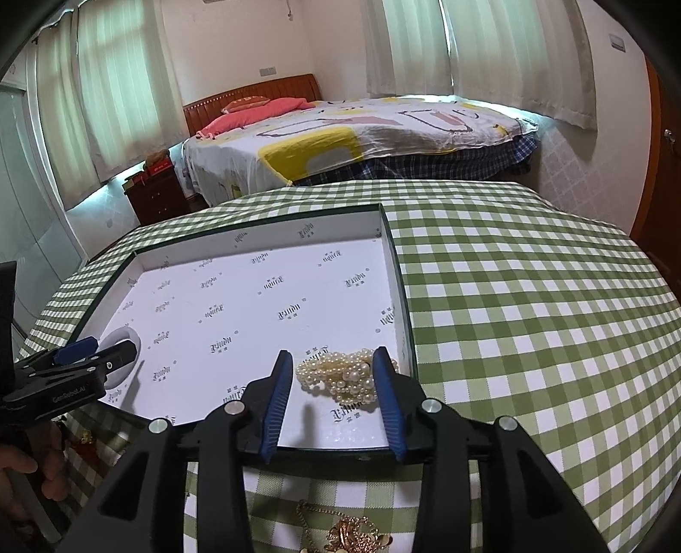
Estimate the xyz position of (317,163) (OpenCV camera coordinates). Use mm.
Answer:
(-45, -229, 496)

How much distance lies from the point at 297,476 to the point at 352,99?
260.2cm

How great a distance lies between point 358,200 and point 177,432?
1.017 ft

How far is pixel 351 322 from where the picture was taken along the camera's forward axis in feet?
0.598

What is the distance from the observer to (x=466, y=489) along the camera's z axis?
41 mm

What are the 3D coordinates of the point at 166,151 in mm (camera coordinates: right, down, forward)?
(-1391, -1045, 1620)

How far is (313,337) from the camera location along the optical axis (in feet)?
0.579

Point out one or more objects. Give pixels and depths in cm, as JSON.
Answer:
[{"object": "box", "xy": [247, 320], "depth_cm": 19.8}, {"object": "green checked cloth", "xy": [533, 307], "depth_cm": 16.6}]

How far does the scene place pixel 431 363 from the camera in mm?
149

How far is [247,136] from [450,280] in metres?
0.755

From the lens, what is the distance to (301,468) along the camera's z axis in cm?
11.0

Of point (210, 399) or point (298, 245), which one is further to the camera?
point (298, 245)

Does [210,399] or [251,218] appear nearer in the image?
[210,399]

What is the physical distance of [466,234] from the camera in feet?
0.821

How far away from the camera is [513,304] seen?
0.172m

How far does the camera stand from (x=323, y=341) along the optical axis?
173mm

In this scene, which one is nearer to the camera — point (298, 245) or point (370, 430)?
point (370, 430)

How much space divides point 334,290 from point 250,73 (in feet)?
9.028
